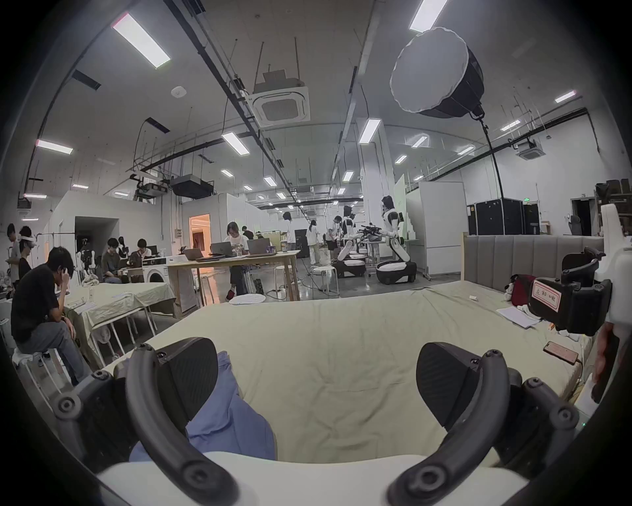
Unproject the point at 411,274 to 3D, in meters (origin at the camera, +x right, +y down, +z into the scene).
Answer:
(1.604, 0.361, 2.895)

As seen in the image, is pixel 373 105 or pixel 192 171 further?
pixel 192 171

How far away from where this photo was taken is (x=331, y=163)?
7.795m

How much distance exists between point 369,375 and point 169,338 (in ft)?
2.928

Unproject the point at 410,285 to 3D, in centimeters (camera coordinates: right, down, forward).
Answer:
(152.5, 51.4, 278.4)

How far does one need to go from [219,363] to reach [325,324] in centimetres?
49.5

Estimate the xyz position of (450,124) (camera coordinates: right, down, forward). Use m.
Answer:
(5.080, -4.913, 4.794)

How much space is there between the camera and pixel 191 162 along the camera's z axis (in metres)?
5.901

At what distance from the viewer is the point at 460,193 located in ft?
8.987

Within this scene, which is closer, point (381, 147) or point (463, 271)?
point (463, 271)

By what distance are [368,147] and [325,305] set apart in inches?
246.46

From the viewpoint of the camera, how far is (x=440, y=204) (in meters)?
2.840

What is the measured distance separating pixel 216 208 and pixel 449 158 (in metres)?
10.273

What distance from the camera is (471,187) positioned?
5520 millimetres

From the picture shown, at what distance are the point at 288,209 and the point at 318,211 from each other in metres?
1.399

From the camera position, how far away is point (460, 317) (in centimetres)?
66.4

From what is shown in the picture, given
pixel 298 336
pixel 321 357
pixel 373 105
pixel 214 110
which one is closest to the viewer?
pixel 321 357

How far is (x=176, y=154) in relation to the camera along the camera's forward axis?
375.1cm

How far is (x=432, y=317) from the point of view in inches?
29.12

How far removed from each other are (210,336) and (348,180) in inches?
291.28

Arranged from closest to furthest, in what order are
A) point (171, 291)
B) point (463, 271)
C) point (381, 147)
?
point (463, 271)
point (171, 291)
point (381, 147)

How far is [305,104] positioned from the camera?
2.571 meters

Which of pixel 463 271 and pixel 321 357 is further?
pixel 463 271
